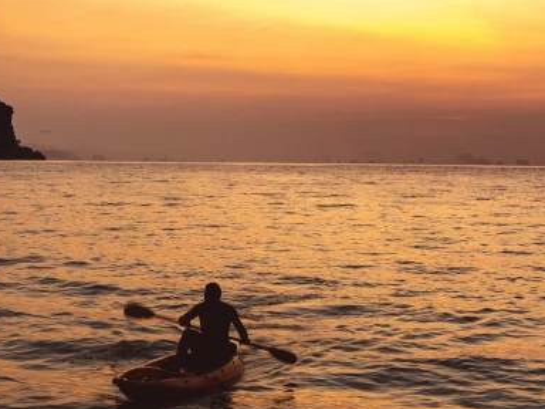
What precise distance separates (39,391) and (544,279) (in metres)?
25.7

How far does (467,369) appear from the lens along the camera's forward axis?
19.2m

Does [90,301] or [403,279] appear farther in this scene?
[403,279]

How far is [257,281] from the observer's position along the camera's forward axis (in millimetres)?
32308

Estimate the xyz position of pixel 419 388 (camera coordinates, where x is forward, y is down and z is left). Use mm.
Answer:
(17386, 3822, -3012)

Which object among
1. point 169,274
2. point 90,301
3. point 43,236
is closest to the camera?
point 90,301

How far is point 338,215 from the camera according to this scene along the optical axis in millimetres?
72767

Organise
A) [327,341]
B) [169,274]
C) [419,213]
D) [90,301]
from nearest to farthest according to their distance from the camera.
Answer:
[327,341], [90,301], [169,274], [419,213]

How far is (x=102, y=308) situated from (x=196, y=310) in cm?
848

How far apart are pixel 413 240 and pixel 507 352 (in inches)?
1206

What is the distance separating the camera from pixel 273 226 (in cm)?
5854

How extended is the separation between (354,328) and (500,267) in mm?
17709

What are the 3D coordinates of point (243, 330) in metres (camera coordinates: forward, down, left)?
(18.09, 2.80, 0.67)

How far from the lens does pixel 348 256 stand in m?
42.2

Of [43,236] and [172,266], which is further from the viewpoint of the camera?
[43,236]

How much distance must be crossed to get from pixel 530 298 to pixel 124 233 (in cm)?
2568

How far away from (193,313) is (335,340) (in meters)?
6.08

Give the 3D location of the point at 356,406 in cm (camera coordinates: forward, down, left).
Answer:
(1579, 385, -158)

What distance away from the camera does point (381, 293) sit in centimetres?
3065

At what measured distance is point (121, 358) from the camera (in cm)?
1888

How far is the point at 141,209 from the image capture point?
72.1 meters

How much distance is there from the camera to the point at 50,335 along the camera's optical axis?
2039 centimetres
